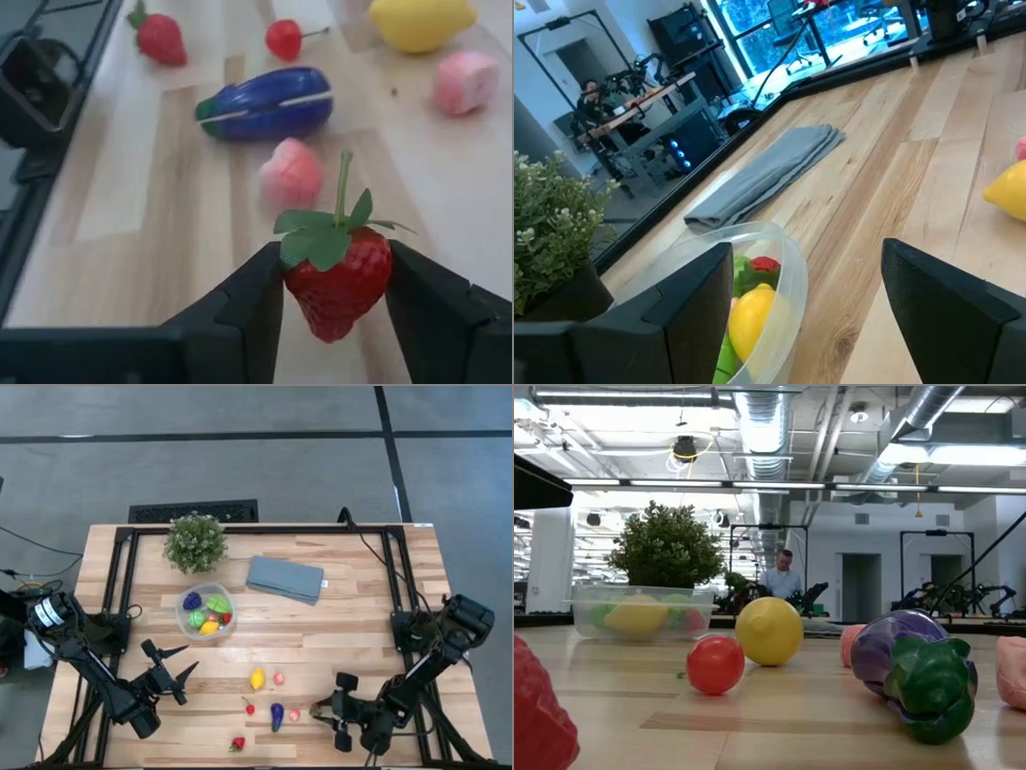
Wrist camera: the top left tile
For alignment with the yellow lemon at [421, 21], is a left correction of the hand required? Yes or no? No.
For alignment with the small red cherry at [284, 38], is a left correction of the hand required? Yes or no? Yes.
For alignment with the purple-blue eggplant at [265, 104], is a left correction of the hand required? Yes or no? Yes.
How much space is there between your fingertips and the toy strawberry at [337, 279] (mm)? About 19 mm from the toy strawberry at [337, 279].
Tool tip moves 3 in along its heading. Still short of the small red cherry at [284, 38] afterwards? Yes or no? Yes.
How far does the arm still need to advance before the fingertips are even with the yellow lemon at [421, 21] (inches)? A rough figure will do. 5 in from the fingertips.
